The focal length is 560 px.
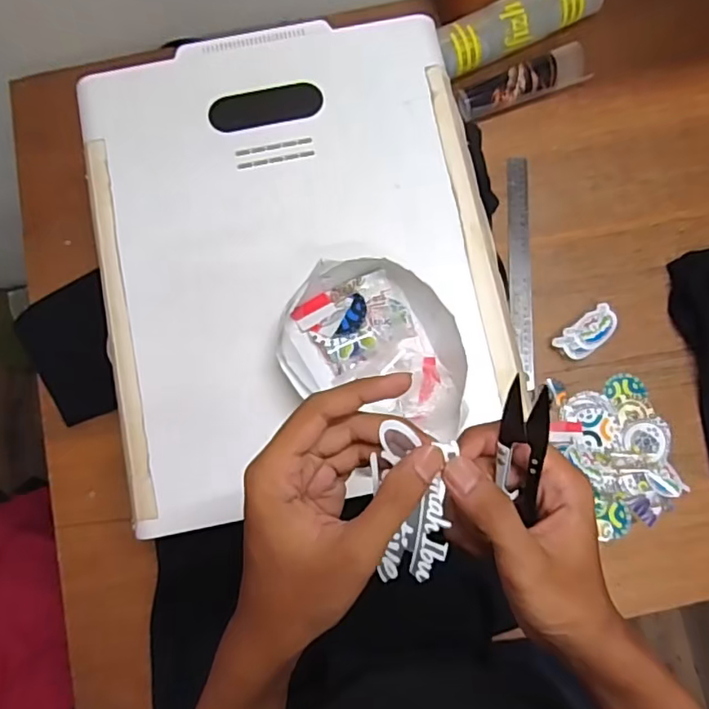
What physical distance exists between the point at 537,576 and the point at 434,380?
0.934ft

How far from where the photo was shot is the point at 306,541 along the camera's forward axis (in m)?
0.270

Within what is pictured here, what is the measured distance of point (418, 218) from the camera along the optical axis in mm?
594

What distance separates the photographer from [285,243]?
0.587 m

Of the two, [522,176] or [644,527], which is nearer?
[644,527]

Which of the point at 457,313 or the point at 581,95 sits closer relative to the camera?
the point at 457,313

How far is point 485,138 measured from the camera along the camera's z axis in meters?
0.798

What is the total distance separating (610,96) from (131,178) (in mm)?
655

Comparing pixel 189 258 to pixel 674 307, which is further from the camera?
pixel 674 307

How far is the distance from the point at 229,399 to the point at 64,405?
289 mm

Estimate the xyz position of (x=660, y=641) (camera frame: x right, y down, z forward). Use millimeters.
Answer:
(759, 713, 1361)

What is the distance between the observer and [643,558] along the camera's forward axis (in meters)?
0.671

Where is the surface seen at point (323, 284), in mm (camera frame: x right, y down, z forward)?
(-31, -68, 559)

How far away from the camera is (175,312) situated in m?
0.569

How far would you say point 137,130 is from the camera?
0.611 meters

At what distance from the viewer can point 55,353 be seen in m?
0.719

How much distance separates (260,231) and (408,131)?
7.44 inches

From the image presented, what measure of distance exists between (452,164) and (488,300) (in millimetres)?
152

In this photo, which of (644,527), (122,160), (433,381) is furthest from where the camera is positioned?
(644,527)

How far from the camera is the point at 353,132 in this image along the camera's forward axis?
24.06 inches

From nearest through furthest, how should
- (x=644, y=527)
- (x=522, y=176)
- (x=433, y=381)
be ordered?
(x=433, y=381), (x=644, y=527), (x=522, y=176)

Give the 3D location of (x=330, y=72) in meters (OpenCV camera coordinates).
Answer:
(-0.026, -0.302, 0.625)

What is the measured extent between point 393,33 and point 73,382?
0.564 meters
